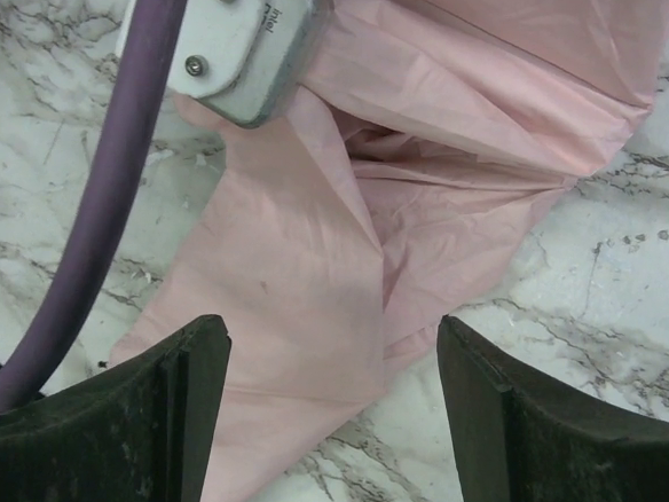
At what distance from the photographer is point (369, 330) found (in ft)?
0.733

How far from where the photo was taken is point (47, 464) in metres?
0.061

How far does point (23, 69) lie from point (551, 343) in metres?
0.360

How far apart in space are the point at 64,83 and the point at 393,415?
285 mm

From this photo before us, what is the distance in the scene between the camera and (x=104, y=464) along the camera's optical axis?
76 millimetres

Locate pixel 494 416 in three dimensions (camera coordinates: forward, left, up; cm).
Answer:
(8.7, -2.9, -3.0)

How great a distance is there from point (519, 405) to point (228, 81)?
0.340 ft

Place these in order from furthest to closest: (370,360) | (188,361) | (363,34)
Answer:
(370,360)
(363,34)
(188,361)

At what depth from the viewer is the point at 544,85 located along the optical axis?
18.6 centimetres

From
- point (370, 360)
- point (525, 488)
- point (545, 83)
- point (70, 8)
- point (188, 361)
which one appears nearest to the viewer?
point (525, 488)

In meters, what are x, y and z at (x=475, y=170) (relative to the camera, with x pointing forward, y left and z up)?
(0.235, -0.067, 0.038)

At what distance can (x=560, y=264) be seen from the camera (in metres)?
0.271

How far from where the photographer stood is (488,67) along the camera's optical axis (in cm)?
18.1

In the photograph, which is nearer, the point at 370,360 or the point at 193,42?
the point at 193,42

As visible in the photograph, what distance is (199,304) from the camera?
25.9 cm

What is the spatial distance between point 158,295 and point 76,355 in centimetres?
8.1

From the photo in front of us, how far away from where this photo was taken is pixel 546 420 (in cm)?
6.9

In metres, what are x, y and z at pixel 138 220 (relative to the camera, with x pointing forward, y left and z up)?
(0.305, 0.119, 0.018)

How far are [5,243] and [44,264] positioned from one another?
0.098 feet

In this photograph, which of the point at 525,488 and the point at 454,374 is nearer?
the point at 525,488

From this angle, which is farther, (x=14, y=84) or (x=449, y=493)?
(x=14, y=84)

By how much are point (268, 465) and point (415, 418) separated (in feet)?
0.279

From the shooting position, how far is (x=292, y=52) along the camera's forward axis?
0.422 feet
